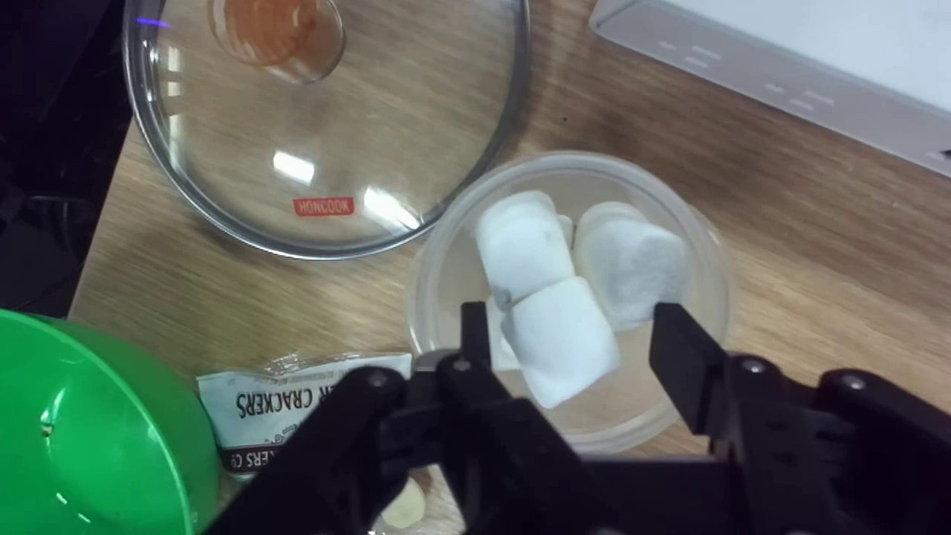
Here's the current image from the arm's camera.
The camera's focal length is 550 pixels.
Prompt: Which side of the marshmallows, left or right from the camera's view, is farther from the cracker packet located at (260, 416) for a hand to reach in?
A) right
B) left
Response: A) right

Prompt: Would moving the cracker packet located at (260, 416) rightward in the camera view bring it horizontally closer to the marshmallows?
A) yes
B) no
Response: A) yes

Prompt: A shout from the camera bounces off each object. Which of the cracker packet located at (260, 416) or the marshmallows sends its echo back quicker?
A) the cracker packet
B) the marshmallows
Response: B) the marshmallows

